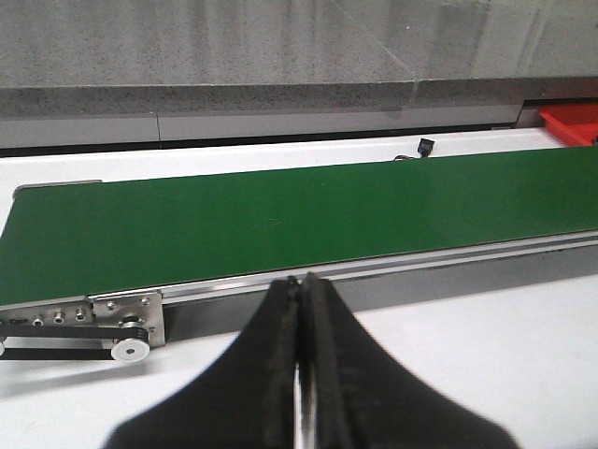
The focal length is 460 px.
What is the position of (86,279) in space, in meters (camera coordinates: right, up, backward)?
(-0.167, -0.059, -0.361)

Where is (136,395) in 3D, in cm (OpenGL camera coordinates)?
(-12.8, -15.0, -36.2)

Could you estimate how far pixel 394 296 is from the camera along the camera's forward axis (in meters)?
0.467

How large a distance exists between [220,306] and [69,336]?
139 mm

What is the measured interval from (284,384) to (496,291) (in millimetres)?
462

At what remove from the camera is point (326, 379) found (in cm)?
7.4

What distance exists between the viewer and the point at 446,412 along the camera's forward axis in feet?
0.204

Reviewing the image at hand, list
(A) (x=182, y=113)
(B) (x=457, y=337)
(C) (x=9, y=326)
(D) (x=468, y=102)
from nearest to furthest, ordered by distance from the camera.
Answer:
1. (C) (x=9, y=326)
2. (B) (x=457, y=337)
3. (A) (x=182, y=113)
4. (D) (x=468, y=102)

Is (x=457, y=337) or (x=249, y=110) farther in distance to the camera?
(x=249, y=110)

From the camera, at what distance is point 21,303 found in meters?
0.335

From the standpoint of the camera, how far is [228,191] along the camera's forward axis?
0.467 meters

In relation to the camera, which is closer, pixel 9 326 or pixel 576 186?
pixel 9 326

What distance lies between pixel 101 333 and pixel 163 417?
0.317 metres

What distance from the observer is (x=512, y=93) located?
733 mm

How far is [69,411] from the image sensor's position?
347 millimetres

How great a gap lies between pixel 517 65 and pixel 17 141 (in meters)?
0.757

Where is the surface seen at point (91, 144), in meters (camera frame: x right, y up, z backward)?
(-0.285, 0.081, -0.631)

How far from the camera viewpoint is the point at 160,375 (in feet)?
1.237

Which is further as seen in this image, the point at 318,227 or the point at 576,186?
the point at 576,186

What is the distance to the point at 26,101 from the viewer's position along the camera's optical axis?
1.851ft

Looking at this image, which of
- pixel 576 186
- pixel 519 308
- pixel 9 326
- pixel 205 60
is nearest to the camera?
pixel 9 326

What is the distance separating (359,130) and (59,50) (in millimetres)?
450

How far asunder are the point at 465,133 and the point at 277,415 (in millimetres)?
770
